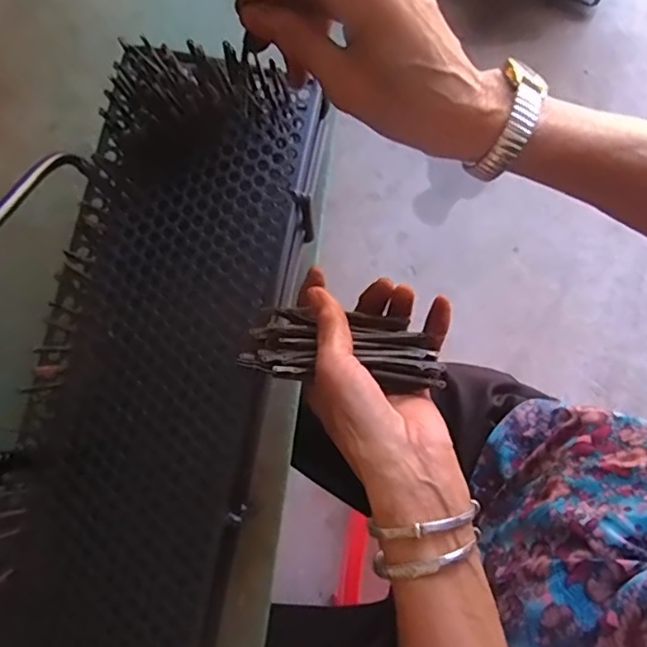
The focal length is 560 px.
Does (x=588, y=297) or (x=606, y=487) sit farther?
(x=588, y=297)

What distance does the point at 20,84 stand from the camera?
513 millimetres

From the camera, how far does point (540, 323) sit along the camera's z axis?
108.8 centimetres

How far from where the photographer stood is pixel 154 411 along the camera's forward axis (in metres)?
0.366

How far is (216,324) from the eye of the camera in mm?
374

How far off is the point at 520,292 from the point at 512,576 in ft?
2.578

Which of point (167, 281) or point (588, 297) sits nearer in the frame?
point (167, 281)

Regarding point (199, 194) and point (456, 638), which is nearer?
point (456, 638)

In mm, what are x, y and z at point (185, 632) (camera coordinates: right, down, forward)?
(-83, 186, 335)

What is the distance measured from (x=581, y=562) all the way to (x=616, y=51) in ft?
4.250

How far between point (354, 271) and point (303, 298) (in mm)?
747

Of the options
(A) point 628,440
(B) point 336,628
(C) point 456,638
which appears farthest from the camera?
(B) point 336,628

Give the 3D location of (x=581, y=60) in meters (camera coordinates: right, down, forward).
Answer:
(0.576, -0.585, 1.266)

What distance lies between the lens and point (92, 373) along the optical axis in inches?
14.64

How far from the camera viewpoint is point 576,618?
0.335m

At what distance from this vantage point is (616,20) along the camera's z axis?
4.239ft

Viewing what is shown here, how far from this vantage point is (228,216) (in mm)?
391

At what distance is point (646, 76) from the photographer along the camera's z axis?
1253mm

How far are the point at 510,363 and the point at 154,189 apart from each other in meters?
0.863

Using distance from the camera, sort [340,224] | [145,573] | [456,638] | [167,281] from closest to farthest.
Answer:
[456,638]
[145,573]
[167,281]
[340,224]

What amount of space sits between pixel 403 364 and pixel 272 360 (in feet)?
0.260

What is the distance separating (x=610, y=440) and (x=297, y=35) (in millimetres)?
366

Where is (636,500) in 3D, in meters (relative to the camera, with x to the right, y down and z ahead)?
(0.214, 0.121, 0.374)
